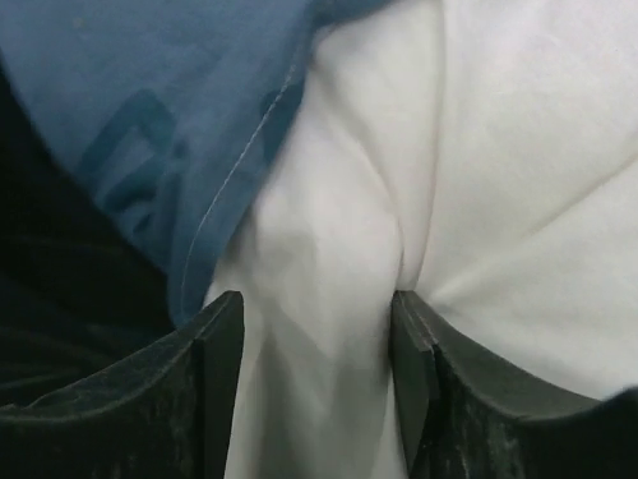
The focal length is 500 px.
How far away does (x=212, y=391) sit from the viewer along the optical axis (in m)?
0.098

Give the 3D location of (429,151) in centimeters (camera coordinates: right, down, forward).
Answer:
(2.9, -2.3, 13.3)

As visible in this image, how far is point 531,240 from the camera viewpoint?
124 mm

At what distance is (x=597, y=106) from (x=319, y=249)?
0.080 meters

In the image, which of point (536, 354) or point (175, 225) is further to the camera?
point (175, 225)

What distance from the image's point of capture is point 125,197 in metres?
0.168

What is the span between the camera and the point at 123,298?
17.4 centimetres

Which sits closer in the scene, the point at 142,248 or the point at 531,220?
the point at 531,220

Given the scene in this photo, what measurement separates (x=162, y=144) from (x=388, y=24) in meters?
0.077

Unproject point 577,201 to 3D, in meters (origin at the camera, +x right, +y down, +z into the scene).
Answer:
(0.066, -0.010, 0.124)

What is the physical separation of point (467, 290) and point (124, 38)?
14.1cm

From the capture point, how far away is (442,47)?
13.5 centimetres

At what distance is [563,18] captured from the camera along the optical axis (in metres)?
0.130

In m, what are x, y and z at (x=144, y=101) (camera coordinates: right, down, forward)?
(-0.057, -0.045, 0.166)

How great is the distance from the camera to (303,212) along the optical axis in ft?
0.444

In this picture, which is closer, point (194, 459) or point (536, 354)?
point (194, 459)

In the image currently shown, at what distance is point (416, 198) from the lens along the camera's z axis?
0.132 metres

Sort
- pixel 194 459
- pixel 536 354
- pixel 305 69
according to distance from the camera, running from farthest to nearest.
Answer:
pixel 305 69 > pixel 536 354 > pixel 194 459

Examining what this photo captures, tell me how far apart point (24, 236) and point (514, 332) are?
0.151 meters

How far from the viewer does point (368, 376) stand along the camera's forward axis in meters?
0.127

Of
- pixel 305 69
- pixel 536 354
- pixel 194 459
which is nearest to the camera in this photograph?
pixel 194 459

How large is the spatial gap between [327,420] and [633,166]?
0.332ft
